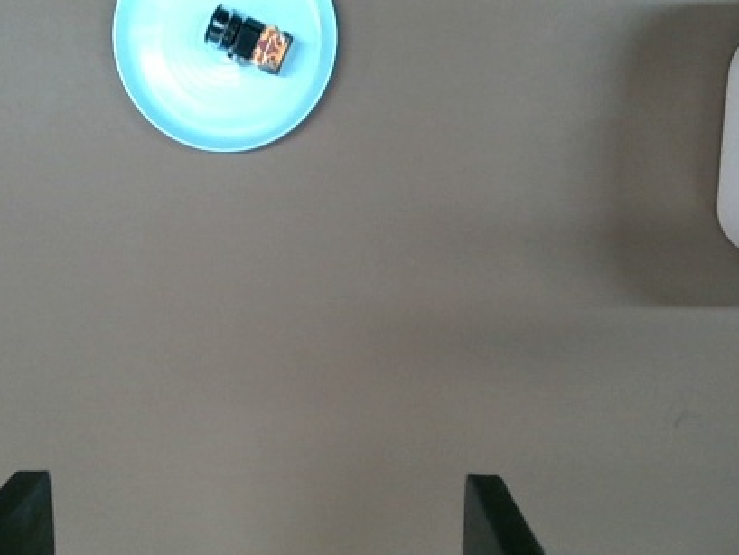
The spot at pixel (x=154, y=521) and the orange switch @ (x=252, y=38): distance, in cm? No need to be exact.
45 centimeters

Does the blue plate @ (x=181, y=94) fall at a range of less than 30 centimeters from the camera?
Nope

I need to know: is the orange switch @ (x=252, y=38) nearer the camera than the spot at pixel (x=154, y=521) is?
Yep

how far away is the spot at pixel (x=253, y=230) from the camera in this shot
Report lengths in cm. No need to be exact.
61 centimeters

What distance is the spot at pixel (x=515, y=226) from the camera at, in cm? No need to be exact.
62 centimeters

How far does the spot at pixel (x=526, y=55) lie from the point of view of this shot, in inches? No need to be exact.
23 inches

